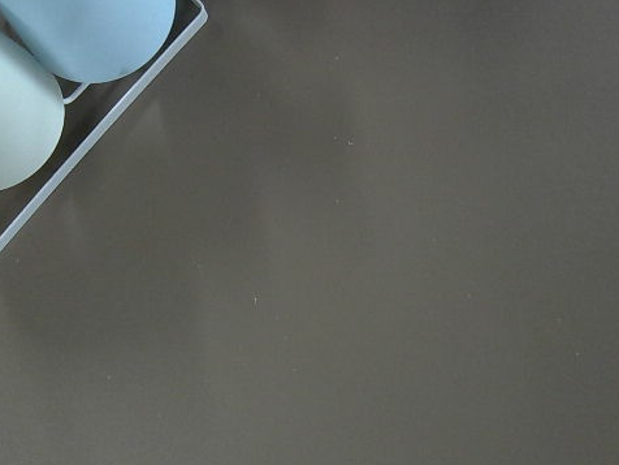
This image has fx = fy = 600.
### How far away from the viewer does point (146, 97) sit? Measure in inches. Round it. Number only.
14

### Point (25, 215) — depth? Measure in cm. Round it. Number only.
37

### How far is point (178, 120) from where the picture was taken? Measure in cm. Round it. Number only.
36

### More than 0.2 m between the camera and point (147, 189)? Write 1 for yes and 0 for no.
1

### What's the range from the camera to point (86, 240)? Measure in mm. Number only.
366

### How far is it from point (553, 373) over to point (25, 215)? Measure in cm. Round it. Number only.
34

